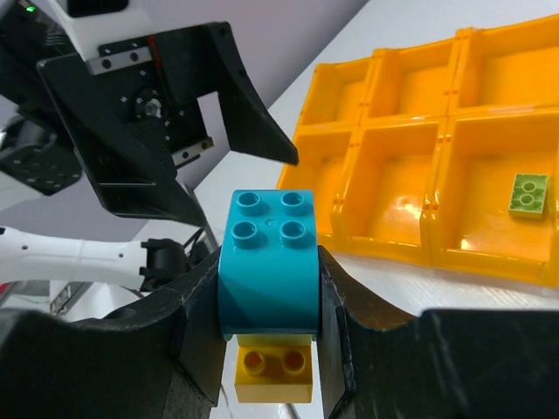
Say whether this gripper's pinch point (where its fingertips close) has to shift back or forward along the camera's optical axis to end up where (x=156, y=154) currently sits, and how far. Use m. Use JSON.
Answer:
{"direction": "forward", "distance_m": 0.100}

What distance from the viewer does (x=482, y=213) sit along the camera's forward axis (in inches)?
16.47

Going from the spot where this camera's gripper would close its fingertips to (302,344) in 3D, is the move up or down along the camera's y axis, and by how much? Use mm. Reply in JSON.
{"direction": "down", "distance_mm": 30}

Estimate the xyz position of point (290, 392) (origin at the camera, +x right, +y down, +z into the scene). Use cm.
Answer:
(0.1, 6.7, 12.4)

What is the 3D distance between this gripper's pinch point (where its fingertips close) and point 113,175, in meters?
0.14

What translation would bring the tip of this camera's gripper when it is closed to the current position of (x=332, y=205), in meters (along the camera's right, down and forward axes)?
(0.067, -0.021, 0.315)

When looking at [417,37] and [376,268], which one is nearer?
[376,268]

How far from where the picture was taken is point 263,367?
119 mm

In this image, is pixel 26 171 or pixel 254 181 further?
pixel 254 181

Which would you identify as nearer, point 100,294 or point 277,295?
point 277,295

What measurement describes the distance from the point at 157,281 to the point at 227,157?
14.08 inches

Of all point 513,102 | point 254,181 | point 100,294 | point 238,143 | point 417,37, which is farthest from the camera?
point 100,294

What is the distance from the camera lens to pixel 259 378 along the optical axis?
120 millimetres

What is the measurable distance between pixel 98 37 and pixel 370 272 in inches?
15.91

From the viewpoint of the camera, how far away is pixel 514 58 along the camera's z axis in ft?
1.55

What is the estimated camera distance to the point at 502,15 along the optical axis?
51.5 cm

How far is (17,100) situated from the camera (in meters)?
0.26

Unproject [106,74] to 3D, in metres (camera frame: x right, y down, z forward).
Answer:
(-0.119, -0.088, 0.223)

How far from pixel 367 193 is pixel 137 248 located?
363 mm

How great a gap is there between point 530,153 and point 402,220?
0.17 meters

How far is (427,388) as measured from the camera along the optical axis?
0.116 feet

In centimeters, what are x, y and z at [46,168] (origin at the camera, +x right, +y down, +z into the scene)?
(-21.8, -3.5, 30.9)

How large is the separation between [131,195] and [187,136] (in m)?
0.08

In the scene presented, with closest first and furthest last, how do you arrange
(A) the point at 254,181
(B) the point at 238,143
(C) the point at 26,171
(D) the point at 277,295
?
(D) the point at 277,295 → (B) the point at 238,143 → (C) the point at 26,171 → (A) the point at 254,181

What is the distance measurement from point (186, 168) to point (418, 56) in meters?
0.55

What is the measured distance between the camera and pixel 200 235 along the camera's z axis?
71.1cm

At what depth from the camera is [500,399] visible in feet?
0.09
